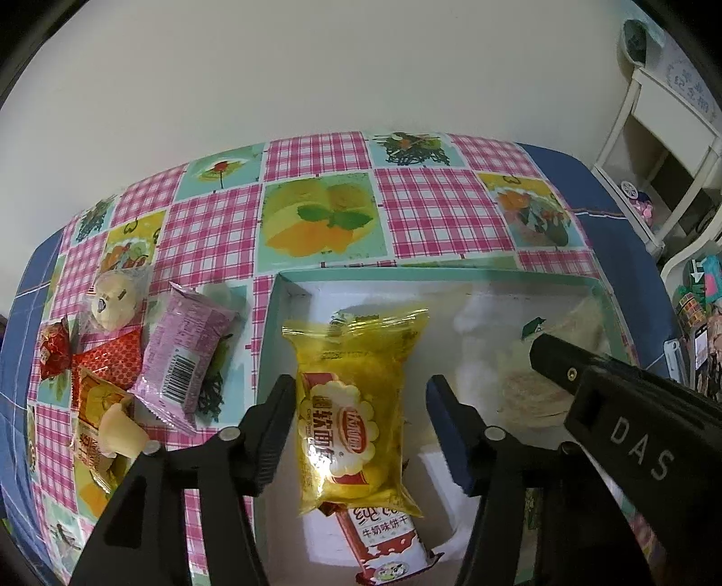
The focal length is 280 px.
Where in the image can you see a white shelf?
(667, 135)

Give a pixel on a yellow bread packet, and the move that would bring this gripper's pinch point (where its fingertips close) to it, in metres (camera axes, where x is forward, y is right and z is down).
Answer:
(356,450), offset (-0.007, -0.001, 0.034)

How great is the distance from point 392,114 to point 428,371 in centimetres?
32.4

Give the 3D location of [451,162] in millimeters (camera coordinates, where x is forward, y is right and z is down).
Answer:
(290, 112, -179)

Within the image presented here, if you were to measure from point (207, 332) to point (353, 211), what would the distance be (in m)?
0.168

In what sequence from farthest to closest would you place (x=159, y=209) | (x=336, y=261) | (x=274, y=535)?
(x=159, y=209) → (x=336, y=261) → (x=274, y=535)

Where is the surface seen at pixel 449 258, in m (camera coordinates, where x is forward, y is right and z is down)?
(0.233, 0.079, -0.045)

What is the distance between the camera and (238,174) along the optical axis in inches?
10.98

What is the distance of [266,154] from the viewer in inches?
11.48

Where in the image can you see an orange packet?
[97, 419]

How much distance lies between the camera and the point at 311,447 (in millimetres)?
121

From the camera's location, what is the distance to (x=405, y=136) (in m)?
0.310

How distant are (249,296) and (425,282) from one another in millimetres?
142

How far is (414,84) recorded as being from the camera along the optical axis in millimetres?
263

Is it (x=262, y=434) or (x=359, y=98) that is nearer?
(x=262, y=434)

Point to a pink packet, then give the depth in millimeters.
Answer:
[185,355], 163 millimeters

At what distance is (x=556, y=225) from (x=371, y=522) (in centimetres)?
33.8

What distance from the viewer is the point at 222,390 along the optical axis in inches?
7.24

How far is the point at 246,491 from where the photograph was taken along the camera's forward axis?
0.063m

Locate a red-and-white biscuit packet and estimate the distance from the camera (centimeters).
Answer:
(384,536), 11.8 centimeters

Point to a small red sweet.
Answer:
(54,352)

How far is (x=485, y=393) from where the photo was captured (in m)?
0.177

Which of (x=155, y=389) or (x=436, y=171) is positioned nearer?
(x=155, y=389)
